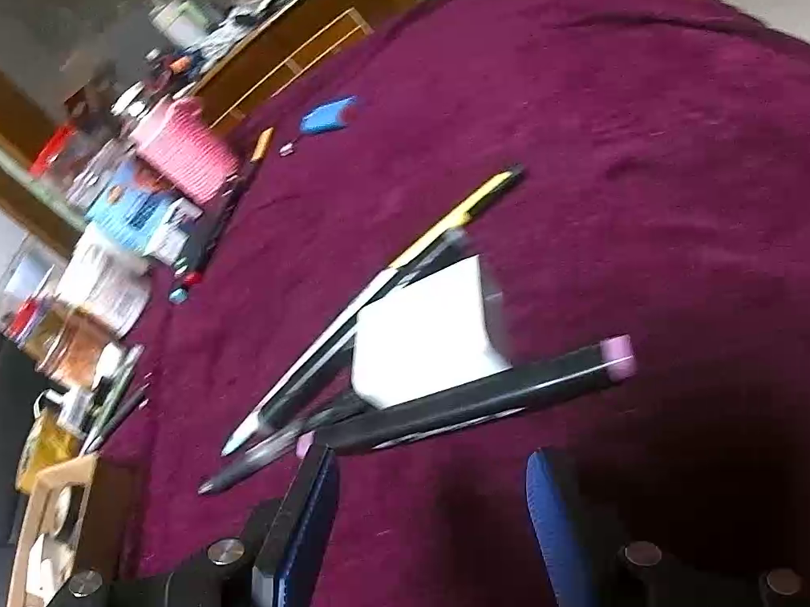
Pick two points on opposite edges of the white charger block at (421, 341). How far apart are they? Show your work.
True span ≈ 4.8 cm
Opposite edges: (404, 285), (437, 392)
Span in pixels = √((437 - 404)² + (392 - 285)²) = 112 px
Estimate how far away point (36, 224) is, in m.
1.380
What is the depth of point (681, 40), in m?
0.228
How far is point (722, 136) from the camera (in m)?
0.184
